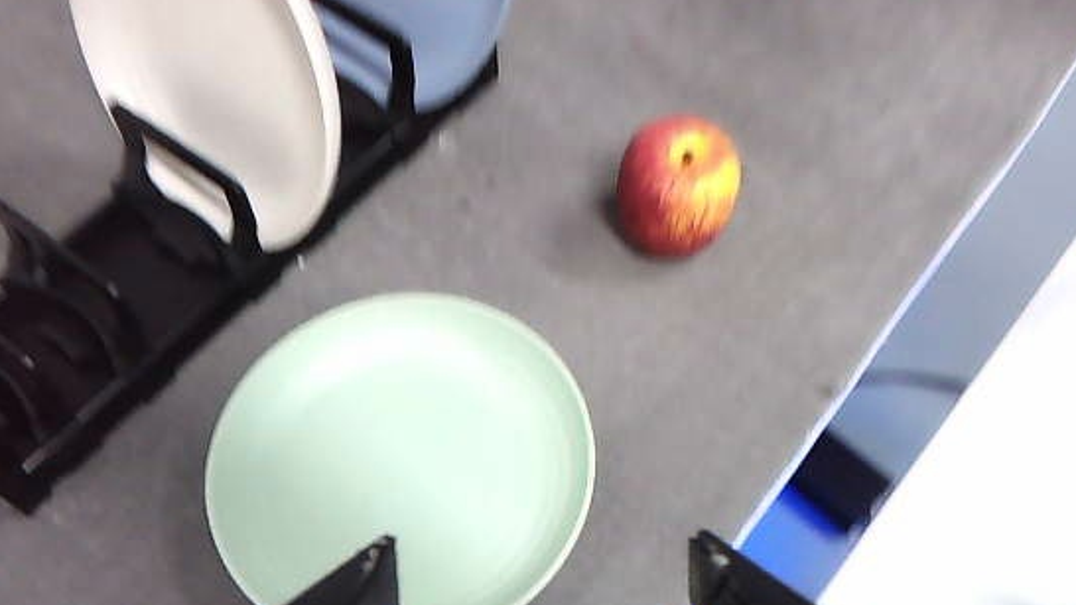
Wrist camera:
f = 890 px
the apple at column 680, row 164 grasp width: 7.0 centimetres
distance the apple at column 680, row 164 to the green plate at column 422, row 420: 20.4 centimetres
